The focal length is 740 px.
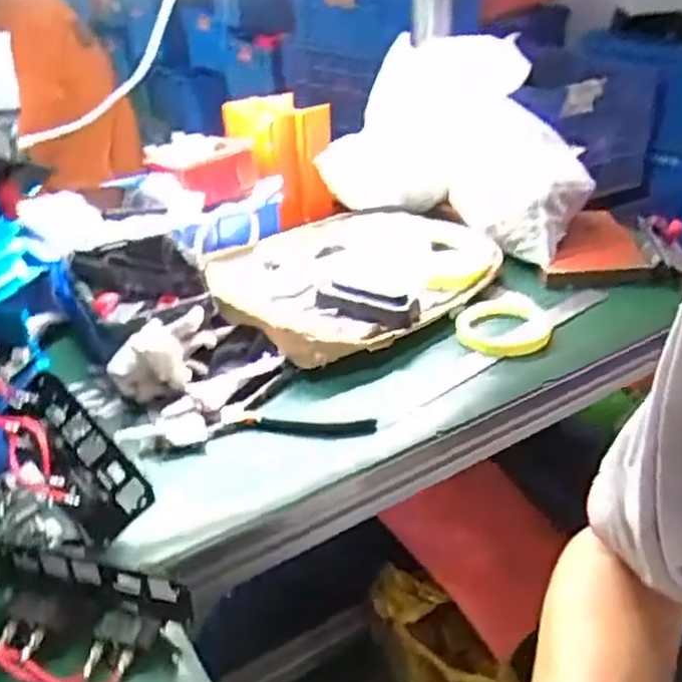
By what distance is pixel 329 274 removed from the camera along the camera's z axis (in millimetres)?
845

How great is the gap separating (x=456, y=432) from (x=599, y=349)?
17.7cm

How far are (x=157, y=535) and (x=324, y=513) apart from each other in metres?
0.134

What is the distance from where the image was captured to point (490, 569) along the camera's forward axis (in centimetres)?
114.3

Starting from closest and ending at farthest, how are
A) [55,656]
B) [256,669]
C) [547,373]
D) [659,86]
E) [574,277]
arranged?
[55,656] < [547,373] < [574,277] < [256,669] < [659,86]

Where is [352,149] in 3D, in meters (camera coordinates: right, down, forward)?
(0.015, -0.252, 0.974)

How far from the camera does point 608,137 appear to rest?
1728 millimetres

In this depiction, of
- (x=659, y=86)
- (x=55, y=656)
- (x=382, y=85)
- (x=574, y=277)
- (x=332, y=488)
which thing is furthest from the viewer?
(x=659, y=86)

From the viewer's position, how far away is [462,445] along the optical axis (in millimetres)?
636

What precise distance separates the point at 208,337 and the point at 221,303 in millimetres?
48

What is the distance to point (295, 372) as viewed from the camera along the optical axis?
0.689m

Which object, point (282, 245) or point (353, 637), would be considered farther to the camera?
point (353, 637)

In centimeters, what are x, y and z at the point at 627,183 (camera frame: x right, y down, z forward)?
(69.2, -38.2, 178.4)

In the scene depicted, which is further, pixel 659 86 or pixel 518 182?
pixel 659 86

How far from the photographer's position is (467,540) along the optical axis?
3.770 feet

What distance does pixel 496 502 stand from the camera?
1144 mm

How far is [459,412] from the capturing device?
64.0 cm

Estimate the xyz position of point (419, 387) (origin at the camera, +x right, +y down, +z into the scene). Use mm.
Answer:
(72, 43, 674)

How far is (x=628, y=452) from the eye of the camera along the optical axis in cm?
40.0

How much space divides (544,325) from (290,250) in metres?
0.312

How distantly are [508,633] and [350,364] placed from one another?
64.9cm

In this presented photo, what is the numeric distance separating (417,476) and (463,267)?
0.933 feet
